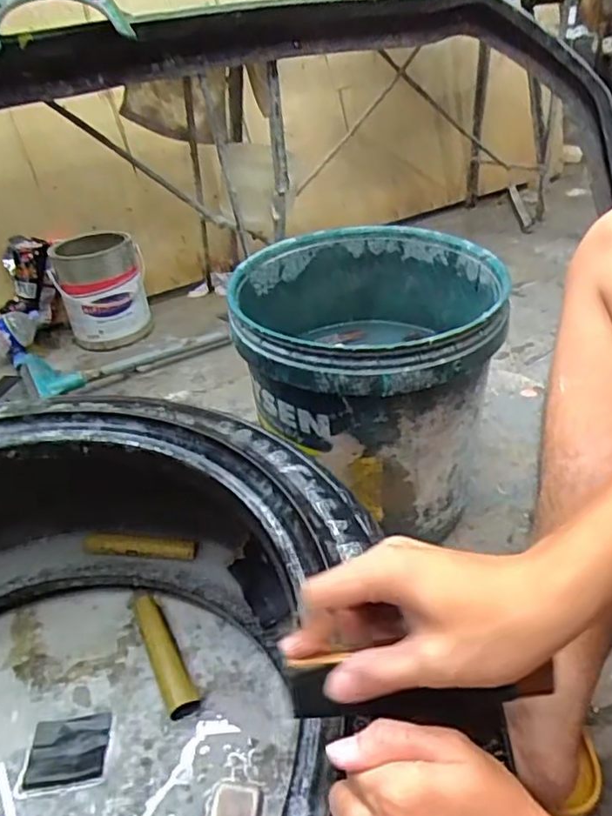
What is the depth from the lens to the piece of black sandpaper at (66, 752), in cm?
57.7
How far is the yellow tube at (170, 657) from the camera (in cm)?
64.7
